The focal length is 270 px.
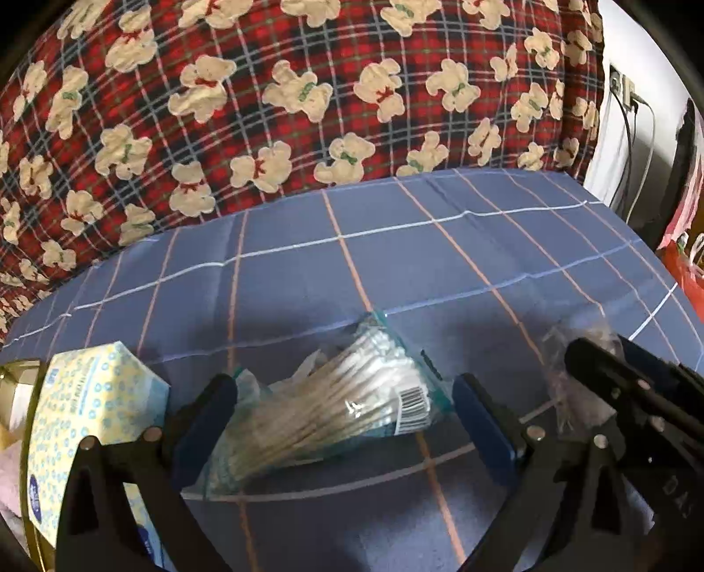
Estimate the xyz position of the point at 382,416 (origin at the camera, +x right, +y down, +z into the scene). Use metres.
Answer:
(0.015, 0.047, 0.102)

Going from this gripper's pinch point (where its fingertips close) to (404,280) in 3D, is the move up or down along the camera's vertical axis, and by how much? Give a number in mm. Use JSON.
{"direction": "up", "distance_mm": 49}

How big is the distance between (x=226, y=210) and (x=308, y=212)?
11.2cm

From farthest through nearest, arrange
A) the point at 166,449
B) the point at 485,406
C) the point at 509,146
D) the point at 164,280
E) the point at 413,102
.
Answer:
the point at 509,146, the point at 413,102, the point at 164,280, the point at 485,406, the point at 166,449

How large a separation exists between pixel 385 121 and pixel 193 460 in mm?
336

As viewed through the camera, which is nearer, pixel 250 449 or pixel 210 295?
pixel 250 449

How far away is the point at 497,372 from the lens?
0.130 m

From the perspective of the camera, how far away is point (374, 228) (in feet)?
0.763

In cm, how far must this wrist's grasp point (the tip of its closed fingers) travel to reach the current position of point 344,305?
5.5

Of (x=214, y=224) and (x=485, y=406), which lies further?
(x=214, y=224)

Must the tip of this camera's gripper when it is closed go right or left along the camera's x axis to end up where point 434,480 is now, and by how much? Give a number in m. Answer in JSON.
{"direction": "right", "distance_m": 0.042}

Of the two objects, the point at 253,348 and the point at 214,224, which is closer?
the point at 253,348

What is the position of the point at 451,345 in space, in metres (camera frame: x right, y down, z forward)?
(0.062, 0.026, 0.146)

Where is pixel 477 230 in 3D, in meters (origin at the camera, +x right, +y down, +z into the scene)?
(0.122, -0.065, 0.219)

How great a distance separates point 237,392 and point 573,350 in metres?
0.157

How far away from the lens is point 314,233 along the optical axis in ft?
0.769

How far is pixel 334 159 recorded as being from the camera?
0.283 m

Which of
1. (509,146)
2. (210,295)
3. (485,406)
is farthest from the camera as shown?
(509,146)

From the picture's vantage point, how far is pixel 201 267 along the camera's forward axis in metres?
0.219

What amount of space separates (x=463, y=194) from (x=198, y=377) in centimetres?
30.6

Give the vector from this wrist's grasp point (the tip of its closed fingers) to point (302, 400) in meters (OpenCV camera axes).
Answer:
(-0.017, 0.007, -0.024)

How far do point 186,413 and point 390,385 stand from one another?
8.0cm

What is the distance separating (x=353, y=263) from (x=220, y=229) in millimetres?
159

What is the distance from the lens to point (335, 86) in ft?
0.709

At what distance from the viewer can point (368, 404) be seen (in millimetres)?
103

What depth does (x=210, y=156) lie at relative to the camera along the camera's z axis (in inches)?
9.16

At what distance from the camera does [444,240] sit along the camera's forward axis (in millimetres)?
213
